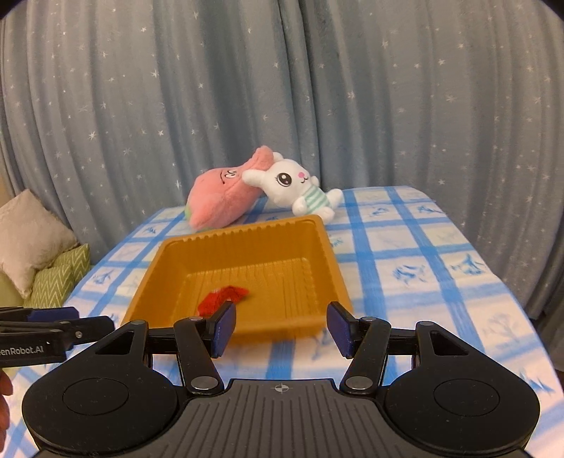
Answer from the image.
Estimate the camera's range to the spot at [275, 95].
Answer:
Approx. 0.59m
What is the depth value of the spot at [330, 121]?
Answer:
Approx. 0.65m
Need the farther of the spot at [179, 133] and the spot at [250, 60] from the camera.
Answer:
The spot at [179, 133]
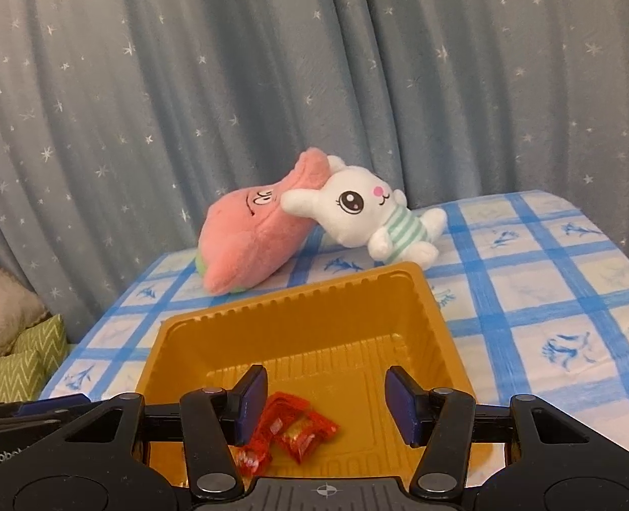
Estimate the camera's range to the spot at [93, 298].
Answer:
Approx. 1.03m
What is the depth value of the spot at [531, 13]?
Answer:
Approx. 0.49m
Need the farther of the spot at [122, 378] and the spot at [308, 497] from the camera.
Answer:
The spot at [122, 378]
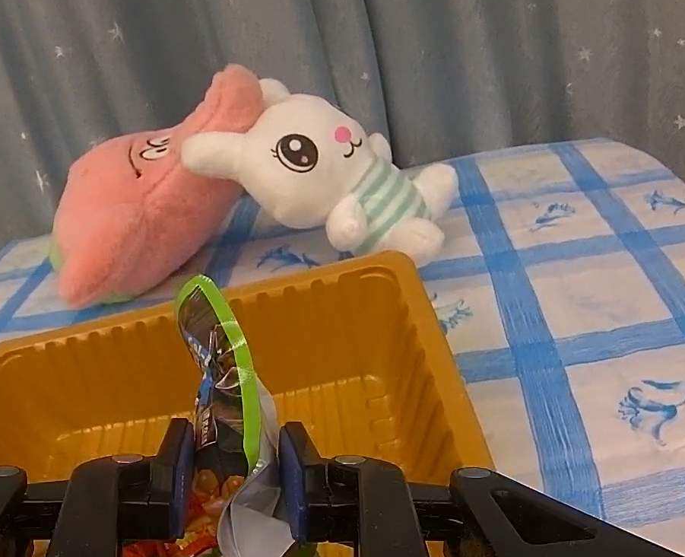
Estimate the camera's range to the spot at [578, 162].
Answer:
Approx. 0.54m
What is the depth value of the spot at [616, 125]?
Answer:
Approx. 0.64m
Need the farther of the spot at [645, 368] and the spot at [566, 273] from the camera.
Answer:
The spot at [566, 273]
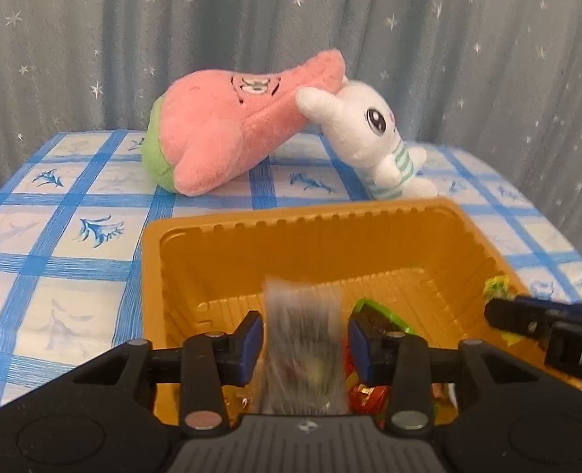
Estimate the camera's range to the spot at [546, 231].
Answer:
Approx. 0.43m
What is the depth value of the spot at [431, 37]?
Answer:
Approx. 0.49m
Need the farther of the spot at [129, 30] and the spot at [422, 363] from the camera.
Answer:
The spot at [129, 30]
